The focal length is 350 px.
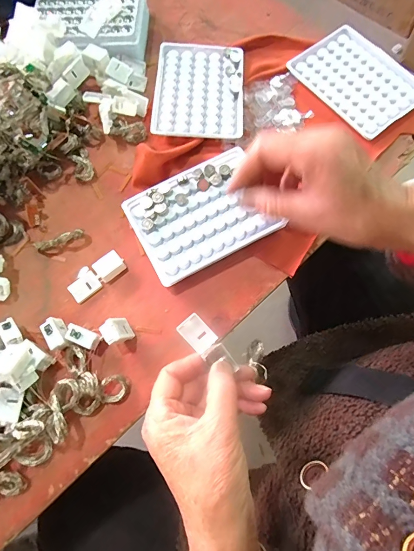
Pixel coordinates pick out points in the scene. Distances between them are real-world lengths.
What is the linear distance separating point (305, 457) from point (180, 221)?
0.232m

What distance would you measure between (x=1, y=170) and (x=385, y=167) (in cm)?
38.3

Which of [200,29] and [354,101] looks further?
[200,29]

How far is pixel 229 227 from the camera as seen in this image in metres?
0.325

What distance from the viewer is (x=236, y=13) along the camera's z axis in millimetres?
444

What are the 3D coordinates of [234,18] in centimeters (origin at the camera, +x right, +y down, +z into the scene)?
(3.5, -32.2, 44.2)

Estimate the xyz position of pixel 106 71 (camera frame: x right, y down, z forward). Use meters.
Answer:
(-0.111, -0.227, 0.393)

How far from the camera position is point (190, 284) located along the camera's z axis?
325 mm

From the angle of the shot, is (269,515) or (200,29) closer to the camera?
(269,515)

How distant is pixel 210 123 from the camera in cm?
37.1

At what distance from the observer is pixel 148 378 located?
30.1 cm

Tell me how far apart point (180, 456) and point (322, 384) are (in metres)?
0.191

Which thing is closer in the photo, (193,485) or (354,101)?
(193,485)

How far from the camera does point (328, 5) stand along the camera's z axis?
1.168m

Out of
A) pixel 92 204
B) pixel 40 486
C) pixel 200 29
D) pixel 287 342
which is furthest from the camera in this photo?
pixel 287 342

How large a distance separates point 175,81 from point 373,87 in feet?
0.706

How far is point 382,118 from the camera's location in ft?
1.218

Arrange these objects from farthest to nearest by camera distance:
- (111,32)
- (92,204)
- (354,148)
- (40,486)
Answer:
1. (111,32)
2. (92,204)
3. (40,486)
4. (354,148)

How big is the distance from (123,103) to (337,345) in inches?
13.92

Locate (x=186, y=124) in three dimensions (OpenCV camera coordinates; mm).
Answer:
(-22, -159, 371)

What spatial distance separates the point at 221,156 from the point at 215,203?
4.8cm

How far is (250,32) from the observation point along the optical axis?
1.413ft

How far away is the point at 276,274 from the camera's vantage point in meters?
0.325
